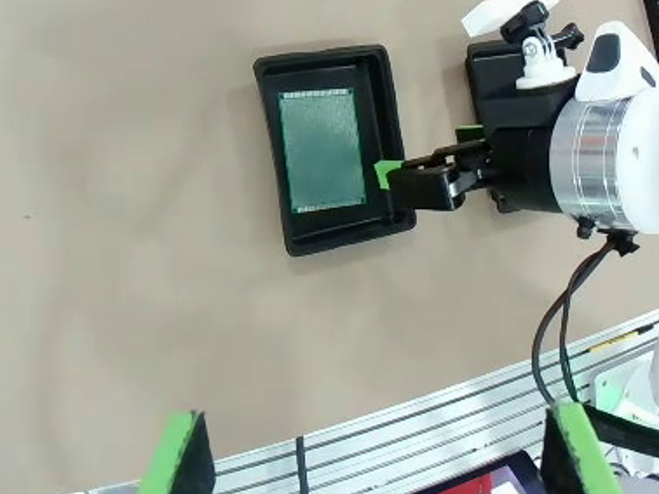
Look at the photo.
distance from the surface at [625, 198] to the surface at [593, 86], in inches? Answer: approx. 3.0 in
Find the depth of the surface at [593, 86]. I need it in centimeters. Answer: approx. 35.1 cm
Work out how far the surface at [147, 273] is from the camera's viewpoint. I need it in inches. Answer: approx. 22.9 in
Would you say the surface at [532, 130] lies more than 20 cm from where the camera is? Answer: yes
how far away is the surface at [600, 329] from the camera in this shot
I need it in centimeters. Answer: approx. 77.2 cm
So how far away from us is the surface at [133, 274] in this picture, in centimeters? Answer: approx. 57.6 cm
